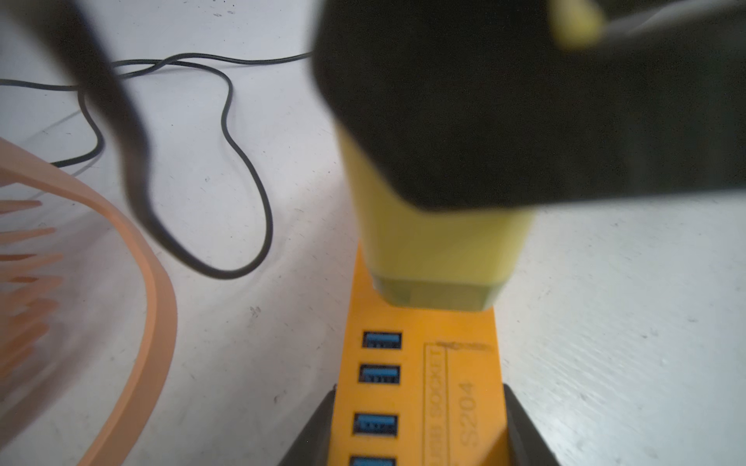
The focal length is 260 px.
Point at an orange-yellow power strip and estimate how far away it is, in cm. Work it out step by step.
Location: (420, 399)
Endpoints: (342, 358), (499, 358)
Apparent size = 499 - 342 = 157 px
True size ~ 4.7 cm
Distance = focal length * true size / apparent size = 260 * 4.7 / 157 = 7.8 cm
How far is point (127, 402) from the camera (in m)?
0.095
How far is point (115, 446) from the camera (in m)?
0.093
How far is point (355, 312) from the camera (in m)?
0.086
